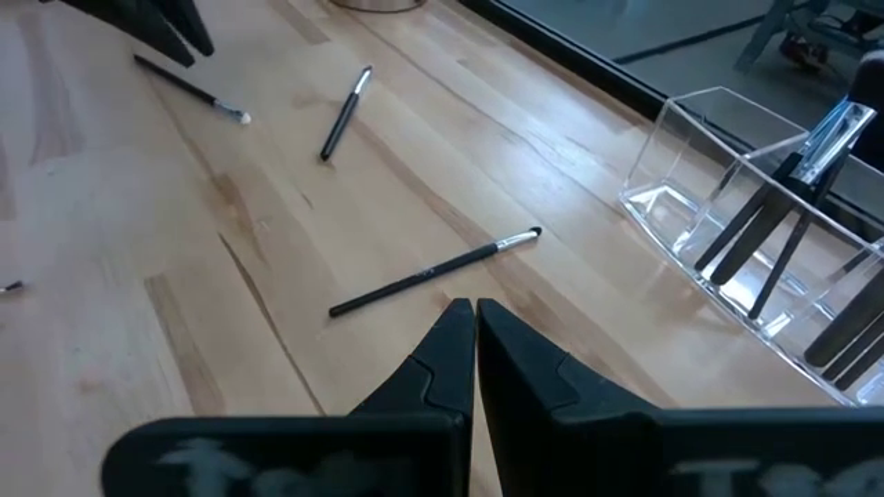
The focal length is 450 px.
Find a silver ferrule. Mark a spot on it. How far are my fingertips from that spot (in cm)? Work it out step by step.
Where the fingertips would meet: at (482, 320), depth ≈ 10.9 cm
Silver ferrule: at (833, 137), depth ≈ 23.8 cm
Forward = object depth − fingertip depth = 23.8 − 10.9 = 12.9 cm
Right of the fingertips ≈ 20.1 cm
Down from the fingertips ≈ -7.6 cm
Straight-line distance = √(forward² + right² + down²) = √(12.9² + 20.1² + (-7.6)²) = 25.1 cm
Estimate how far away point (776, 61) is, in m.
2.60
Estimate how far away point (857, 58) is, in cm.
235.5
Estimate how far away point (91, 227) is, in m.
0.25
